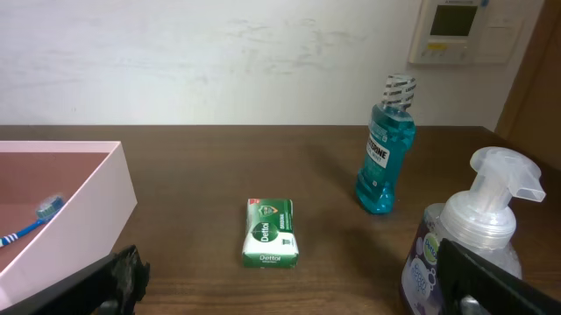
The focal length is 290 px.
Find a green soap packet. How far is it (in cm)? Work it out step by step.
Position in the image: (269, 252)
Edge pixels: (246, 233), (293, 233)
Apparent size = 293 - 246 = 47 px
Physical size ≈ 4.9 cm
Depth = focal length · physical size / apparent size = 290 · 4.9 / 47 = 30.2 cm
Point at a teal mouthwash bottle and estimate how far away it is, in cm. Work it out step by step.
Position in the image: (390, 126)
Edge pixels: (374, 212), (403, 75)
Apparent size = √((403 - 374)² + (212 - 75)²) = 140 px
Physical size ≈ 17.5 cm
Depth = focal length · physical size / apparent size = 290 · 17.5 / 140 = 36.2 cm
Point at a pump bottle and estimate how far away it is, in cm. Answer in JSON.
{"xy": [474, 221], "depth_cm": 19.2}
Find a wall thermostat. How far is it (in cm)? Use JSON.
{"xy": [450, 23], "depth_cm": 55.1}
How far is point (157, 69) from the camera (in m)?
0.556
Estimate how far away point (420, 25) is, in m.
0.550
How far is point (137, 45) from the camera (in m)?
0.532
